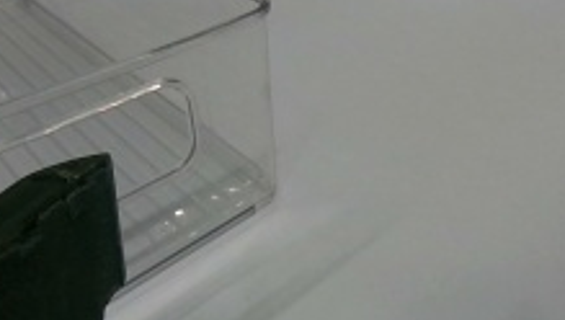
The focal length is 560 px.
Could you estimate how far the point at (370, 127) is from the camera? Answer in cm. 24.9 centimeters
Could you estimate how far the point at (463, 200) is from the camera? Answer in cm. 21.0 centimeters
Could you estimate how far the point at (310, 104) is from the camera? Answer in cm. 26.6 centimeters
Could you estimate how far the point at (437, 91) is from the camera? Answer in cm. 26.9 centimeters
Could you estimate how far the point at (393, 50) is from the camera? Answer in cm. 30.2 centimeters
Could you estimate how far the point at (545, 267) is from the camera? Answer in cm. 18.3 centimeters
